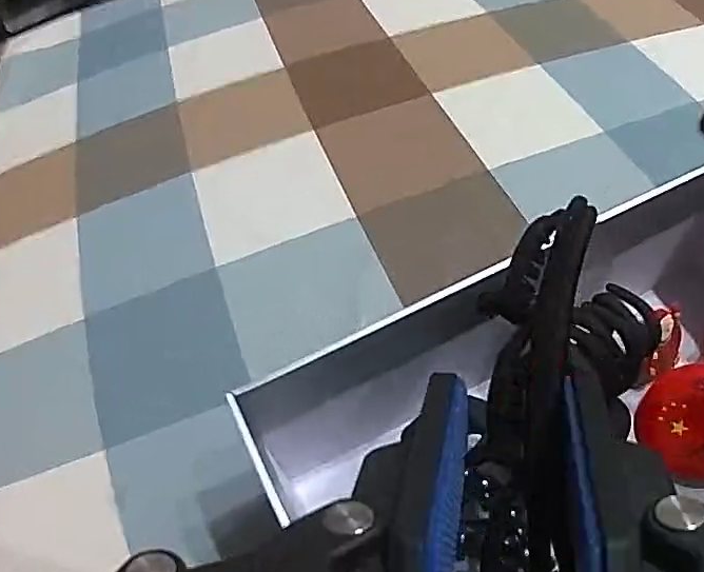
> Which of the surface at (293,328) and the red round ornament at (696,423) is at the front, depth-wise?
the red round ornament at (696,423)
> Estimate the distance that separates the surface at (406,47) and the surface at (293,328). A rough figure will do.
19 centimetres
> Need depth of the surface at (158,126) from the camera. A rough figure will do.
33 centimetres
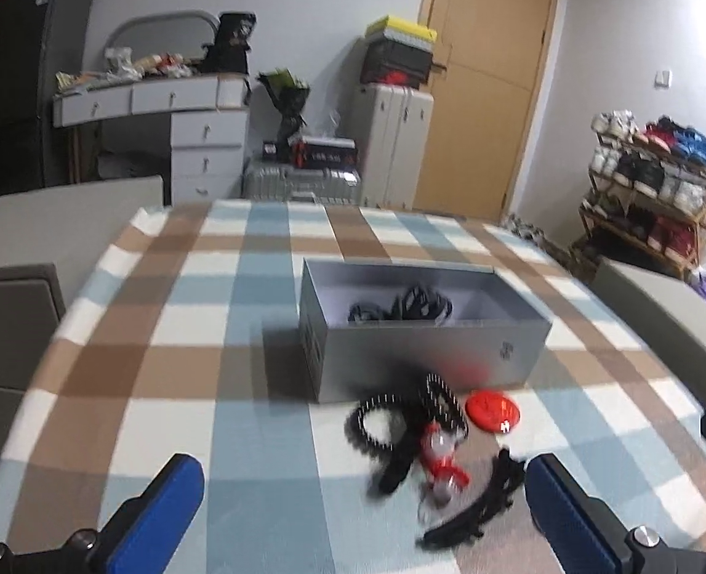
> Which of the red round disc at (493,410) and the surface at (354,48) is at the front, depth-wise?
the red round disc at (493,410)
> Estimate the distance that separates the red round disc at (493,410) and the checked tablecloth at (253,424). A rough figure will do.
17 centimetres
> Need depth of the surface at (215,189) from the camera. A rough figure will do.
165 centimetres
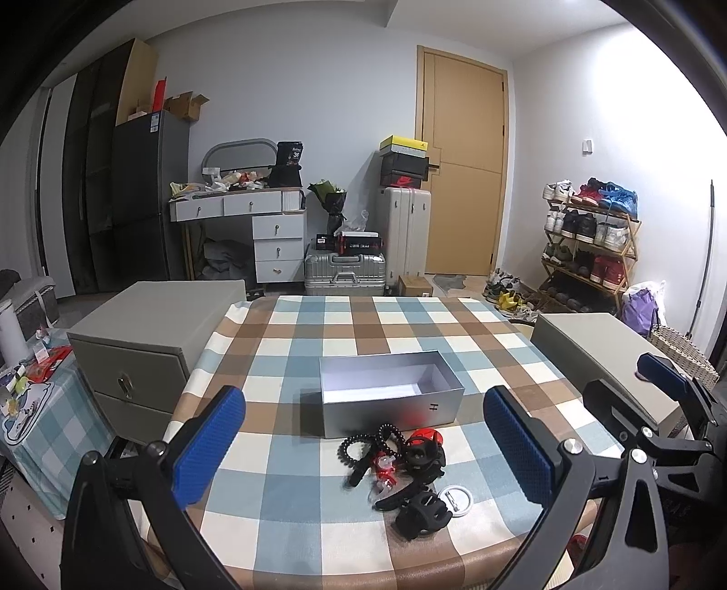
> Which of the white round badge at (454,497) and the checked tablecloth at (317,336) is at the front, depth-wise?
the white round badge
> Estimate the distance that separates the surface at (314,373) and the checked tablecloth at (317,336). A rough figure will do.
13 centimetres
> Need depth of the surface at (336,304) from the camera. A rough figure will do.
72 centimetres
